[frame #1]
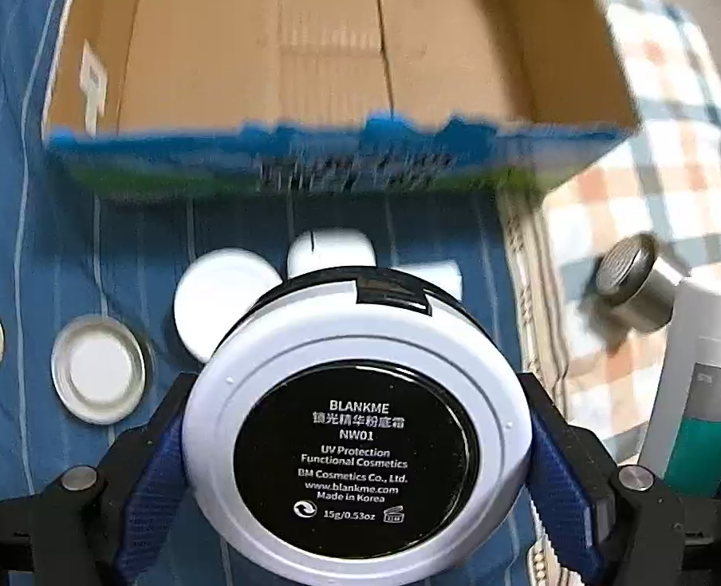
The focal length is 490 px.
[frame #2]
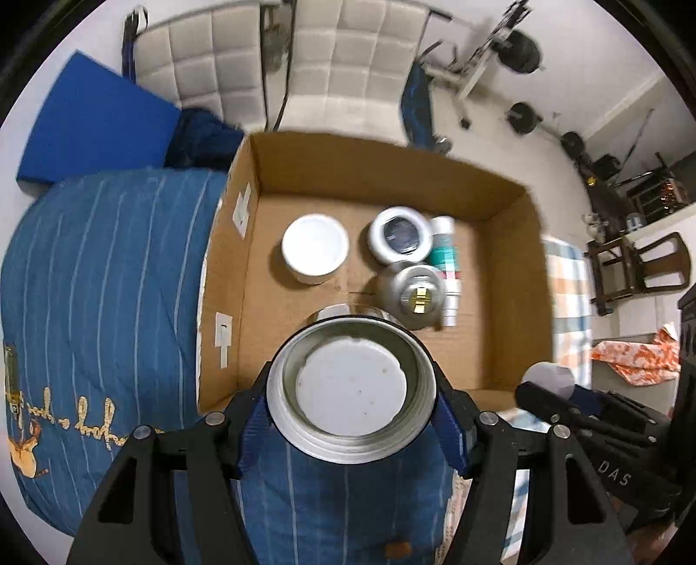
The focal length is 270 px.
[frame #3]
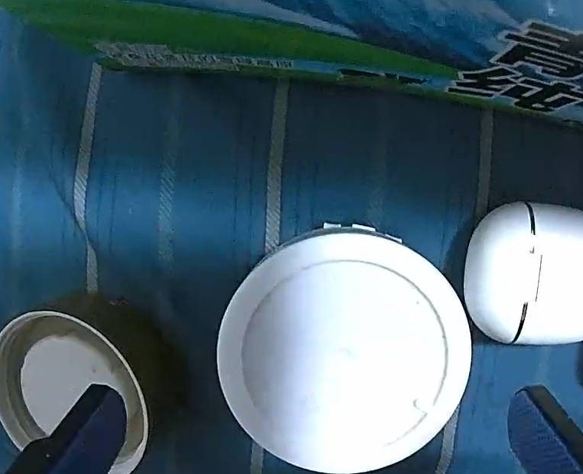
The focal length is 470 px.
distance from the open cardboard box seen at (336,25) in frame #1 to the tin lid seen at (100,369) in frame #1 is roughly 29 cm
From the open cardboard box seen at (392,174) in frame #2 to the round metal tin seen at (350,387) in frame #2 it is 24 cm.
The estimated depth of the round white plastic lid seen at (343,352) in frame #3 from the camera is 10 cm.
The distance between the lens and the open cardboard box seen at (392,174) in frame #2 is 27 cm.
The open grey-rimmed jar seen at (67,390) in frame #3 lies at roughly 13 cm from the camera.
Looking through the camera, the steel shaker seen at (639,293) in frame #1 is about 30 cm away.
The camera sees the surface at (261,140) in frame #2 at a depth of 21 cm.
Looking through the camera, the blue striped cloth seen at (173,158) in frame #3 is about 13 cm away.
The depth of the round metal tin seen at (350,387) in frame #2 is 9 cm.
